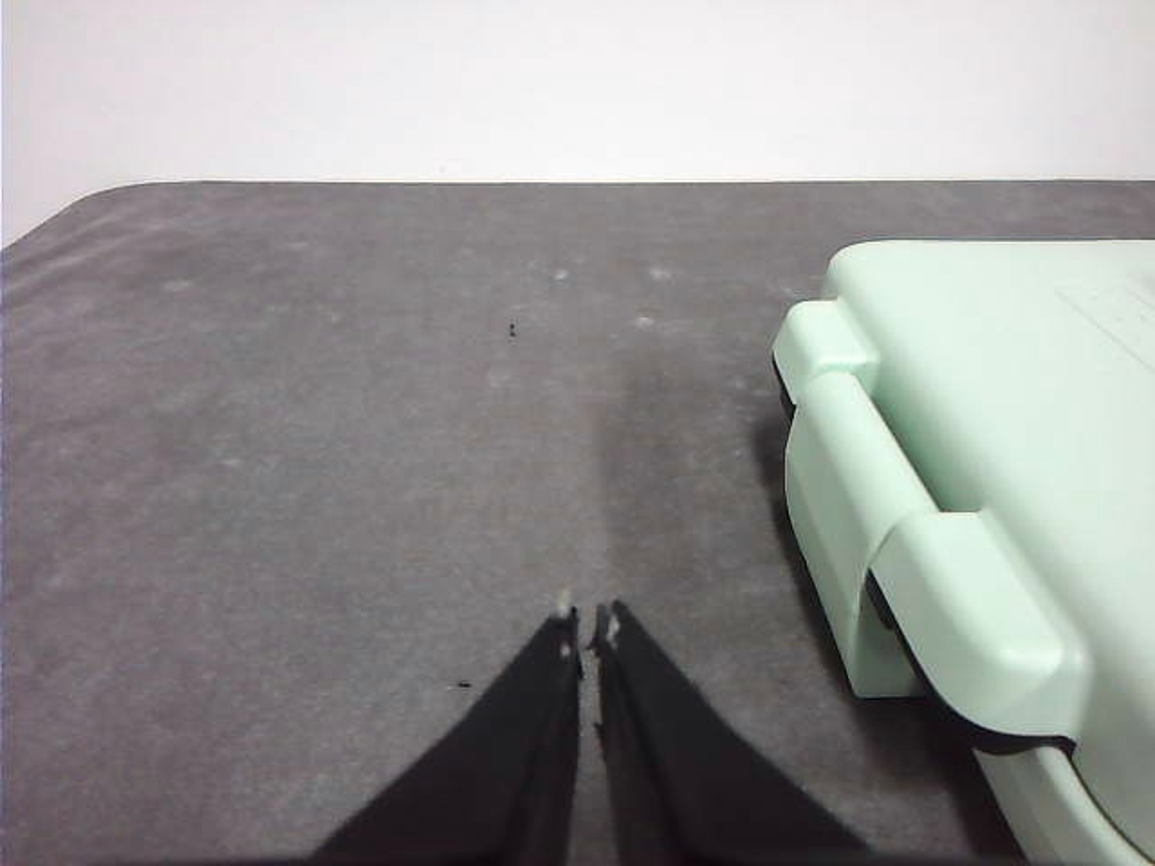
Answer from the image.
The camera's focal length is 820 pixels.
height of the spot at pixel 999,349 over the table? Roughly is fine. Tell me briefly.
Relative to the table, the height of the spot at pixel 999,349 is 9 cm.
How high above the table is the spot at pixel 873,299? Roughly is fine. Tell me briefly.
Measured up from the table, the spot at pixel 873,299 is at 9 cm.
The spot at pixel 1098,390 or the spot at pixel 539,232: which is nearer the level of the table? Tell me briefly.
The one that's lower is the spot at pixel 539,232.
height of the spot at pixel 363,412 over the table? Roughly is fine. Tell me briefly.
Measured up from the table, the spot at pixel 363,412 is at 0 cm.
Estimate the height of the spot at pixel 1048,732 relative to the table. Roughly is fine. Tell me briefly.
The spot at pixel 1048,732 is 6 cm above the table.
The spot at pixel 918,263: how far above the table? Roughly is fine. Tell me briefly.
Measured up from the table, the spot at pixel 918,263 is at 9 cm.
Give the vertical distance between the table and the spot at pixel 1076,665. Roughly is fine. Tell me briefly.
Measured up from the table, the spot at pixel 1076,665 is at 8 cm.
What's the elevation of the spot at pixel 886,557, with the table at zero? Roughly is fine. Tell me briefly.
Relative to the table, the height of the spot at pixel 886,557 is 7 cm.
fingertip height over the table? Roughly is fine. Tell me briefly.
The fingertips are 11 cm off the table.
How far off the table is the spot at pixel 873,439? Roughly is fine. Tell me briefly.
Relative to the table, the height of the spot at pixel 873,439 is 7 cm.
